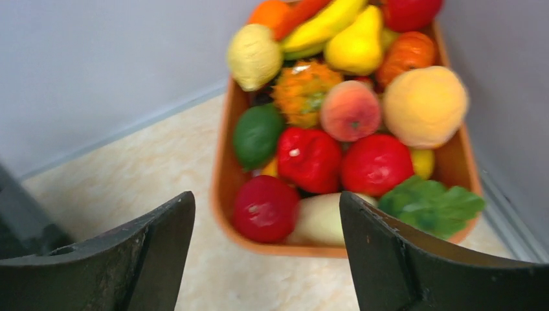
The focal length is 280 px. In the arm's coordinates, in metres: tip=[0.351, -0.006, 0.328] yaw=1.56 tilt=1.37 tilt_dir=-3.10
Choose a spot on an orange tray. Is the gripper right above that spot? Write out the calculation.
Orange tray: at (223, 184)
Where the gripper would land: (307, 247)
Offset right in the image ≈ -0.098 m
Offset up in the image ≈ 0.079 m
Image right, in the arm's axes = (cos(yaw), sin(yaw)) = (cos(1.56), sin(1.56)) = (0.011, 1.000)
Image up, in the arm's axes = (-sin(yaw), cos(yaw)) = (-1.000, 0.011)
Move = offset right × image right + offset up × image up = -0.098 × (0.011, 1.000) + 0.079 × (-1.000, 0.011) = (-0.080, -0.097) m
Goal = tip + move = (0.351, -0.006) + (-0.080, -0.097) = (0.271, -0.103) m
Distance to move = √((-0.080)² + (-0.097)²) = 0.126 m
Lined up (within 0.02 m)? 0.126 ≥ 0.02, so no
